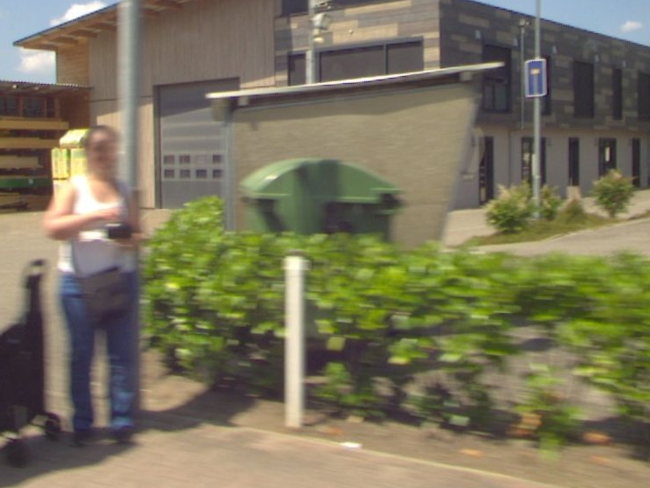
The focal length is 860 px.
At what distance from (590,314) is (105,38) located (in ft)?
129

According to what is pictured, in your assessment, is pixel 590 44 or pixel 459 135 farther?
pixel 590 44

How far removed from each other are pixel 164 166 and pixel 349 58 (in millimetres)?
11542

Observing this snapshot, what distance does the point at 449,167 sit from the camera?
7387 mm

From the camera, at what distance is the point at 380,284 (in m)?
4.46

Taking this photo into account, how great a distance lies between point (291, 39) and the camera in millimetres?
33353

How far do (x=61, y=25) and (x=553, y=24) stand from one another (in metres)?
22.2

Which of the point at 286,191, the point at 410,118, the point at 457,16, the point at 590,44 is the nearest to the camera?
the point at 286,191

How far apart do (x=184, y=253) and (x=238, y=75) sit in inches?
1214

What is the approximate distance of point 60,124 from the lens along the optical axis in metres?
41.6

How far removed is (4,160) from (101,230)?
3828 cm

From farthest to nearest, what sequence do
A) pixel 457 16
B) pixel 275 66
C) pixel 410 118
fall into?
pixel 275 66
pixel 457 16
pixel 410 118

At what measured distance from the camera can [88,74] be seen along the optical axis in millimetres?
41641

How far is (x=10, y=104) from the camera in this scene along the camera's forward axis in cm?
4080

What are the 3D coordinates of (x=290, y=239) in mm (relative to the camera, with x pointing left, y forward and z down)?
(203, 4928, -28)

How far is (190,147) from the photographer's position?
38.0 metres

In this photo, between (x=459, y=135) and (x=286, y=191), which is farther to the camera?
(x=459, y=135)

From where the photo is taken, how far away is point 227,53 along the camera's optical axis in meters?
35.7

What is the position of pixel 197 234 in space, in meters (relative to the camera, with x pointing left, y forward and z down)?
(1.01, 6.72, -0.07)

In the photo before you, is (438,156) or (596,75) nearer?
(438,156)

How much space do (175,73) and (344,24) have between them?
9.49 m

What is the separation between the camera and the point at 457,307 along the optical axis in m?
4.30

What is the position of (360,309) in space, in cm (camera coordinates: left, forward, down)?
(-17, 446, 32)
